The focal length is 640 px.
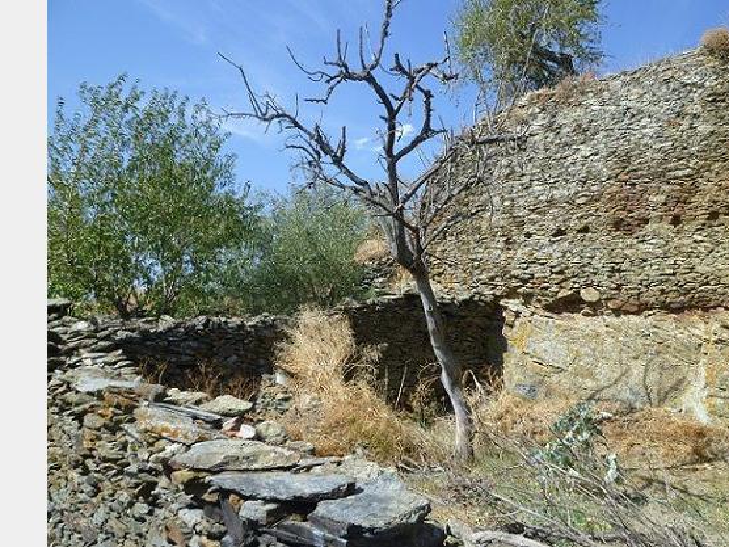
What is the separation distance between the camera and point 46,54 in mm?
2562

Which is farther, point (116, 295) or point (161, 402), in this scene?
point (116, 295)

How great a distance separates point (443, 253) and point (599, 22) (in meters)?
2.53

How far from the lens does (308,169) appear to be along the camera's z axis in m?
3.82

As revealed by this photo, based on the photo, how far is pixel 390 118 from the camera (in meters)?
3.51

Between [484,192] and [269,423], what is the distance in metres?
3.67

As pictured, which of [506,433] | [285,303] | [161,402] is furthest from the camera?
[285,303]

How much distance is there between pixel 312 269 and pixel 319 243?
0.97 feet

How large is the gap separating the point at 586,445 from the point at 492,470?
50cm

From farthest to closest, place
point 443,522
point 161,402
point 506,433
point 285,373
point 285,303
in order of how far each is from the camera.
point 285,303, point 285,373, point 506,433, point 161,402, point 443,522

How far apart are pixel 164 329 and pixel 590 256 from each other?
3.46 metres

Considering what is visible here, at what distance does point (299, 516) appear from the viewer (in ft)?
6.43

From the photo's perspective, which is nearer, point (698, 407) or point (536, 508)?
point (536, 508)

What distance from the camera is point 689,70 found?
4909mm

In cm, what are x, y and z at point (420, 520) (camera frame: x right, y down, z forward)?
(16, 71, 183)

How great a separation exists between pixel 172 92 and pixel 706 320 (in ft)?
15.6

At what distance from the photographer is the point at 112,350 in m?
4.31

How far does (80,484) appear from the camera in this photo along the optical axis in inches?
125

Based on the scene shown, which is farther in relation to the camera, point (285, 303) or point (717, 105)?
point (285, 303)

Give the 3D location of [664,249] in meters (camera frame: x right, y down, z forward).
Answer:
(2.33, -0.18, 4.83)

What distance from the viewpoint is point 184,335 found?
4.86 m

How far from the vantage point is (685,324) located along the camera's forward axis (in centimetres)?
463

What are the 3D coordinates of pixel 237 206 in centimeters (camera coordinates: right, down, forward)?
(-121, -64, 624)
